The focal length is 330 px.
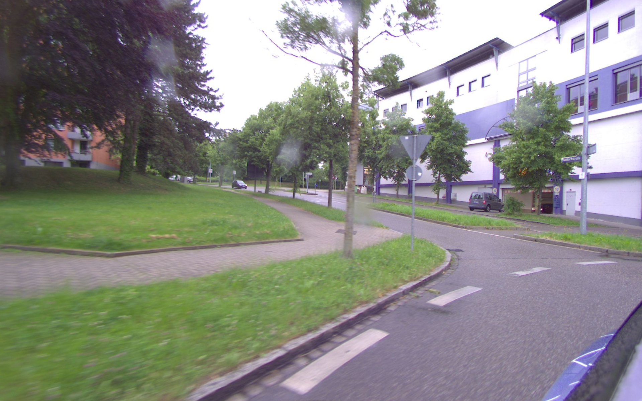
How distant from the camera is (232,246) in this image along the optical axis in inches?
309

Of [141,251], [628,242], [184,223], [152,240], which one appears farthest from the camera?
[628,242]

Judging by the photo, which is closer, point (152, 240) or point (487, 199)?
point (152, 240)

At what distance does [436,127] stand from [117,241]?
3568 cm

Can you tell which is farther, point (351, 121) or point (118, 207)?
point (118, 207)

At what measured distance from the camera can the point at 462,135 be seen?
3768 centimetres

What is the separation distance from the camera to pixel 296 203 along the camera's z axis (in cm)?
2540

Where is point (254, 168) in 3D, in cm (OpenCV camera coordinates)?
(-832, -368, 4451)

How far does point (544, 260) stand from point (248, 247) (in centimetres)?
736

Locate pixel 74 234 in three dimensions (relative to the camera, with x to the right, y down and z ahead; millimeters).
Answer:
(-4770, 712, 6522)

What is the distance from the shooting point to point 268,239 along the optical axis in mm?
9054

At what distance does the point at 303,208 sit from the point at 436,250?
14.7m

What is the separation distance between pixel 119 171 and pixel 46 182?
13.3 feet

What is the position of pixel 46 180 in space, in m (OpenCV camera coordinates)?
(-16.57, -0.93, 20.38)

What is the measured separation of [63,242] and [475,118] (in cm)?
4342

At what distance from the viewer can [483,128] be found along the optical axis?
3970cm

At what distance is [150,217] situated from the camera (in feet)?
29.4

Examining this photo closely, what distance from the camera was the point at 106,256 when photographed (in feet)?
19.7

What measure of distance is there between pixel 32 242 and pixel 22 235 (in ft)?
1.23

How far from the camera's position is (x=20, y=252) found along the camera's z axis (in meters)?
5.87

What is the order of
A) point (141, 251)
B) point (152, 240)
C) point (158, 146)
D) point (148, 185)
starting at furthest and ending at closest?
point (158, 146) > point (148, 185) > point (152, 240) > point (141, 251)

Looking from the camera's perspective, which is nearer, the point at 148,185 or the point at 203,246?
the point at 203,246

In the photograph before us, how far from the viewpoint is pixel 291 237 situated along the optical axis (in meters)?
9.80
